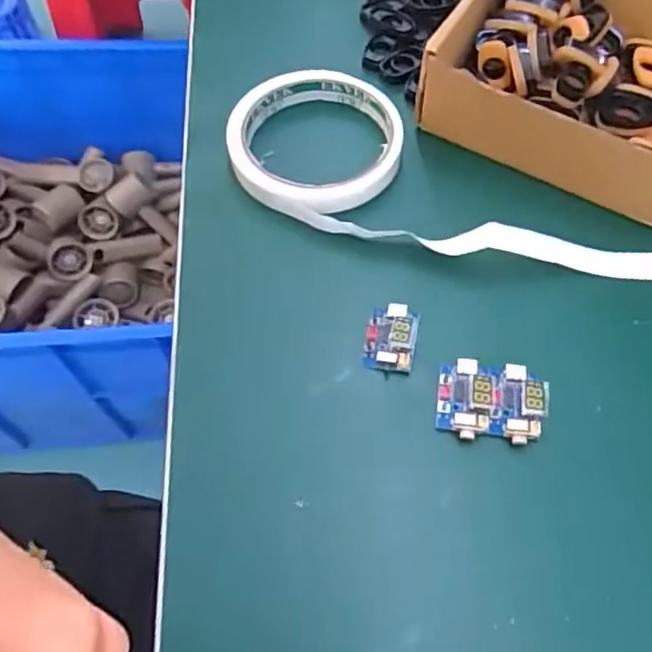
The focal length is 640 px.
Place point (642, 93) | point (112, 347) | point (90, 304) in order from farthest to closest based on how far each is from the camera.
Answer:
point (90, 304) > point (112, 347) > point (642, 93)

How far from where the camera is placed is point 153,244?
1045 millimetres

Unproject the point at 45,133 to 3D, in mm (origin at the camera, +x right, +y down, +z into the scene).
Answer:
(-429, -309, 1037)

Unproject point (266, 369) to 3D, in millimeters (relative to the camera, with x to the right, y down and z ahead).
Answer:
(-23, 16, 294)

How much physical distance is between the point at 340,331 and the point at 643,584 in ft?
0.511

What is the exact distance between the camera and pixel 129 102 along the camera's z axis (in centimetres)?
98.6

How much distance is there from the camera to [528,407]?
26.5 cm

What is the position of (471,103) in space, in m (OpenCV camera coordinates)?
(0.076, -0.116, 0.310)

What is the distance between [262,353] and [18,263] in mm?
811

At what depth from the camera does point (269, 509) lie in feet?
0.880

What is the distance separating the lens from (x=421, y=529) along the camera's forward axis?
10.33 inches

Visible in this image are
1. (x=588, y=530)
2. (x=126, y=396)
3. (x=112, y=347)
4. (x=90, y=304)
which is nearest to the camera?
(x=588, y=530)

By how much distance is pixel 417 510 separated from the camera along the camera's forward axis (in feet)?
0.867

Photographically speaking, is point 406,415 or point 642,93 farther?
point 642,93

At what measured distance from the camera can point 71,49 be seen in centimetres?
91.2

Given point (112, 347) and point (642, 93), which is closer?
point (642, 93)

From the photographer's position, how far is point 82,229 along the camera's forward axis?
3.337 ft

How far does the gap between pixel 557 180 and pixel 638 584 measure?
189 mm

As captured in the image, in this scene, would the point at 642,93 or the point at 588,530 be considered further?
the point at 642,93

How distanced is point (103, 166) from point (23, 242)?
154 mm

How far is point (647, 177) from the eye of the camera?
285 mm

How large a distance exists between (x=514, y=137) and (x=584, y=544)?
0.628ft

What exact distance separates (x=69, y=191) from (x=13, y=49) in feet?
0.699
